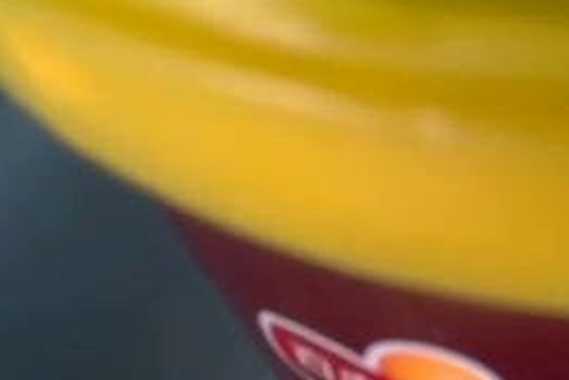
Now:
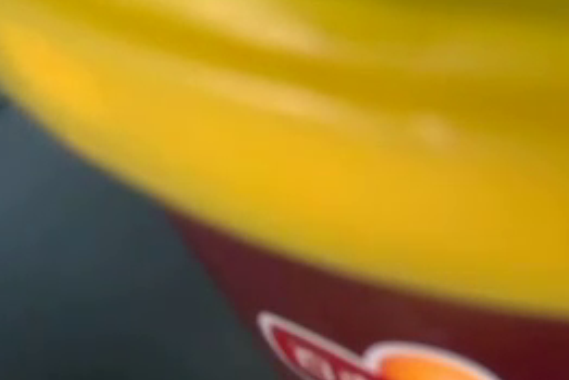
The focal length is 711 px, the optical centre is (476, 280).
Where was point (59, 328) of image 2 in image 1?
[37, 324]
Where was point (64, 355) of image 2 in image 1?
[41, 349]
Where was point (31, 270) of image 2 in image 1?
[9, 268]
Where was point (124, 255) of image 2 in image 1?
[101, 252]
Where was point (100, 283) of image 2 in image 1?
[78, 280]
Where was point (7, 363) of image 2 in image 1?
out of view
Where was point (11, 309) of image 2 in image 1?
out of view
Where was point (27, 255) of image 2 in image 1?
[5, 253]
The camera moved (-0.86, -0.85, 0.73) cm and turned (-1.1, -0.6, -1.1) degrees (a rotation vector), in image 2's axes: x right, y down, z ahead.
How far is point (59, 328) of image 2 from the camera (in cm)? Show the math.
In image 1: (37, 324)
Lens distortion: small
Without the rotation = (37, 324) rotated by (1.1, 0.6, 1.1) degrees = (47, 302)
Parallax in y = 302 - 328 = -26 px
Pixels from centre = 302 - 280 = 22 px
Depth = (focal length · move down - pixels from centre · move ahead) / parallax = (711 · (-0.85) - 22 · 0.73) / (-26) = (-604.35 - 16.06) / (-26) = -620.41 / (-26) = 23.9 cm
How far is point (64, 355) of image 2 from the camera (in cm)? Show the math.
In image 1: (41, 349)
Lens distortion: small
Without the rotation = (41, 349) rotated by (1.1, 0.6, 1.1) degrees = (51, 327)
Parallax in y = 327 - 355 = -28 px
Pixels from centre = 327 - 280 = 47 px
Depth = (focal length · move down - pixels from centre · move ahead) / parallax = (711 · (-0.85) - 47 · 0.73) / (-28) = (-604.35 - 34.31) / (-28) = -638.66 / (-28) = 22.8 cm
